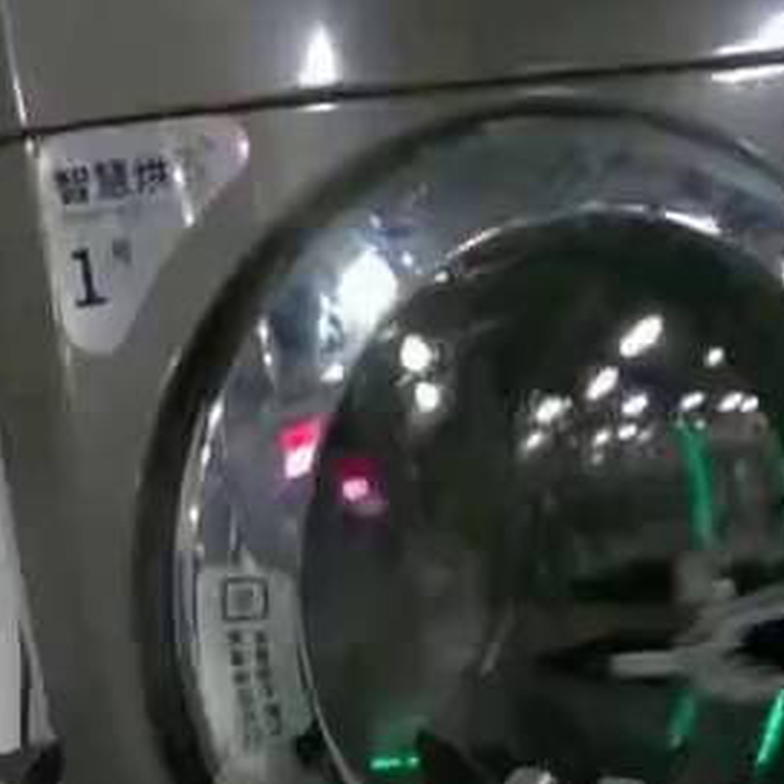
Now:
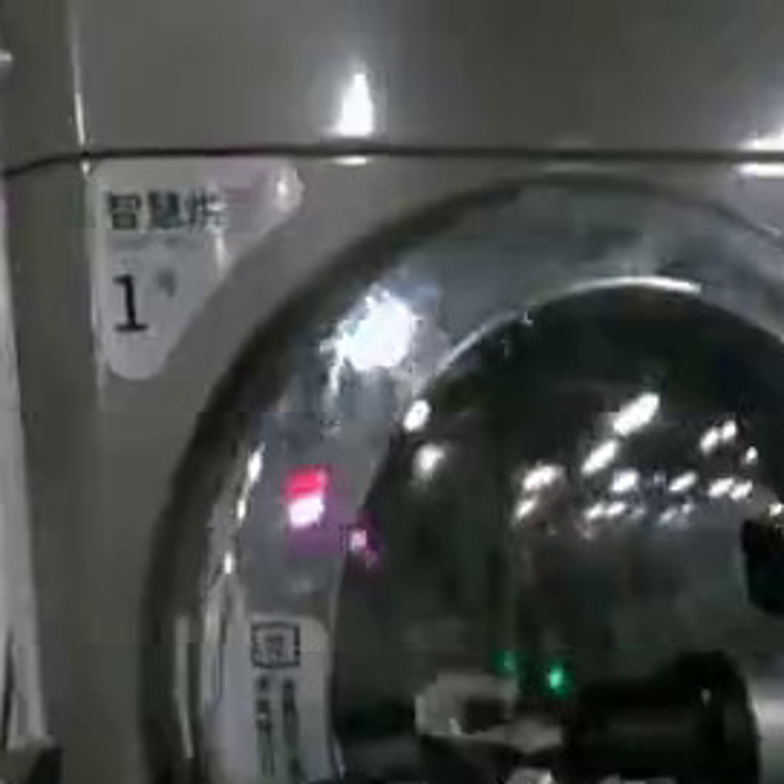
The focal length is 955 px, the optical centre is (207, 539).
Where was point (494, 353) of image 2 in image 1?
[463, 290]
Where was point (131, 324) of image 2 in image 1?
[90, 298]
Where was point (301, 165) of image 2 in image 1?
[247, 121]
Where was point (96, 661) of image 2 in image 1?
[90, 637]
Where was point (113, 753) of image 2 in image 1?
[116, 726]
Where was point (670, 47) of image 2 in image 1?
out of view
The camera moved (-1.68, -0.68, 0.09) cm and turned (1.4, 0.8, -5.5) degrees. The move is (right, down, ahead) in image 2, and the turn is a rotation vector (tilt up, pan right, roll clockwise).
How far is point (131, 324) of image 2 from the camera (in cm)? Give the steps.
In image 1: (90, 298)
Lens distortion: small
Corrected for the turn = (90, 298) rotated by (-1.4, -0.8, 5.5) degrees = (100, 312)
Parallax in x = 100 - 131 = -31 px
Pixels from centre = 100 - 207 = -107 px
Depth = (focal length * move right - pixels from centre * move ahead) / parallax = (955 * (-1.68) - (-107) * 0.09) / (-31) = (-1604.4 - (-9.63)) / (-31) = -1594.77 / (-31) = 51.4 cm
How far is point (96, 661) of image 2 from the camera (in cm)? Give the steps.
In image 1: (90, 637)
Lens distortion: small
Corrected for the turn = (90, 637) rotated by (-1.4, -0.8, 5.5) degrees = (66, 648)
Parallax in x = 66 - 96 = -30 px
Pixels from centre = 66 - 207 = -141 px
Depth = (focal length * move right - pixels from centre * move ahead) / parallax = (955 * (-1.68) - (-141) * 0.09) / (-30) = (-1604.4 - (-12.69)) / (-30) = -1591.71 / (-30) = 53.1 cm
